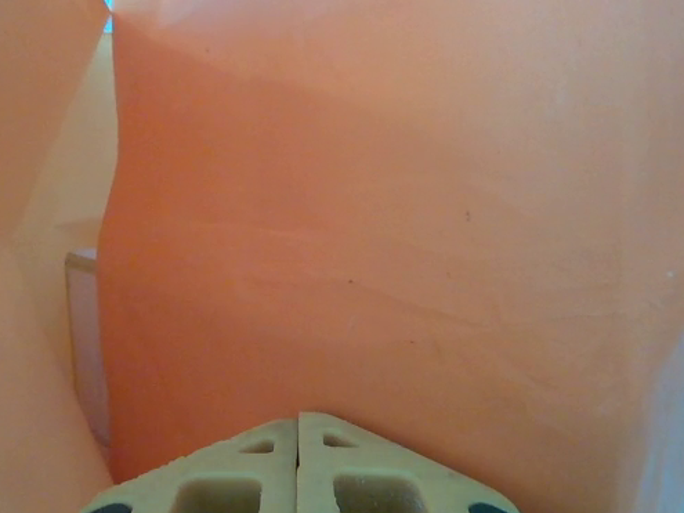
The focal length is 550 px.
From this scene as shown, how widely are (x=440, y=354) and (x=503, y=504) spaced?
2.1 centimetres

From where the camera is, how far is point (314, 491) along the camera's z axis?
0.067 m

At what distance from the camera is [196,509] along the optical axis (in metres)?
0.071

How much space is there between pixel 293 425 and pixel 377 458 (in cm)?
1.7

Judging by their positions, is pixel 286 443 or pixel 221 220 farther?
pixel 221 220

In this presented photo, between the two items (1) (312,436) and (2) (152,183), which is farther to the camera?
(2) (152,183)

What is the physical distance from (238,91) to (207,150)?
1.3cm

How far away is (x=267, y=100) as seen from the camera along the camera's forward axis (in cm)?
9.2

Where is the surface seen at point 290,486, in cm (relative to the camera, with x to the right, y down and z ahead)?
(-0.7, 2.9, 6.9)

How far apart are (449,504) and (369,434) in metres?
0.020

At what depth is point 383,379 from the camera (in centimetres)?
8.6

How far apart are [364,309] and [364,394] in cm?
1.4

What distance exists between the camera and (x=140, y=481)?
6.8 centimetres

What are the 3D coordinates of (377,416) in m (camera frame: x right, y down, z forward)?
(0.006, 0.026, 0.088)

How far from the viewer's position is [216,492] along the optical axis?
7.2cm

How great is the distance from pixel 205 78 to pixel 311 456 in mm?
69

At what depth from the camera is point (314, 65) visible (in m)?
0.086

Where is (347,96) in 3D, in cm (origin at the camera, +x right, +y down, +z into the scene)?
(0.1, -2.5, 8.4)

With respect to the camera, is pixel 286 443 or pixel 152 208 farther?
pixel 152 208

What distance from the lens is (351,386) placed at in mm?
89

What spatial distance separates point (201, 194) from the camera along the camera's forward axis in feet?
0.344
